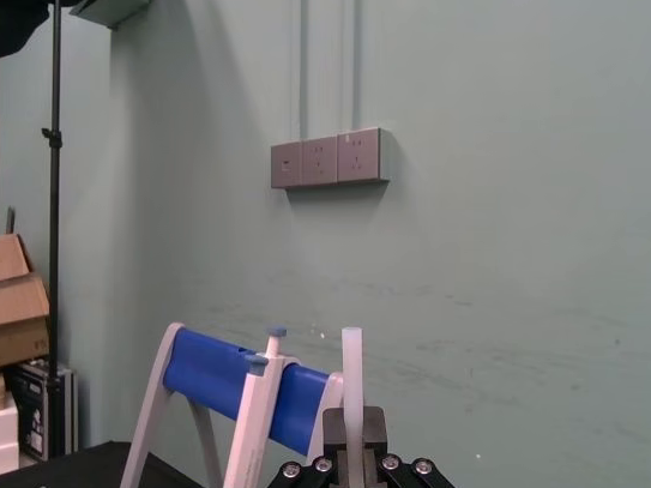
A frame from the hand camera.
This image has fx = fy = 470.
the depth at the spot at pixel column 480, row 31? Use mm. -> roughly 709 mm
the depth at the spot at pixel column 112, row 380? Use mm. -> roughly 1449 mm
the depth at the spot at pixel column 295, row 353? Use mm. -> roughly 945 mm
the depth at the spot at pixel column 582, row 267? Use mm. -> roughly 617 mm
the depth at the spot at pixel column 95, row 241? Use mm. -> roughly 1520 mm
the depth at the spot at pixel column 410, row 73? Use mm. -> roughly 783 mm
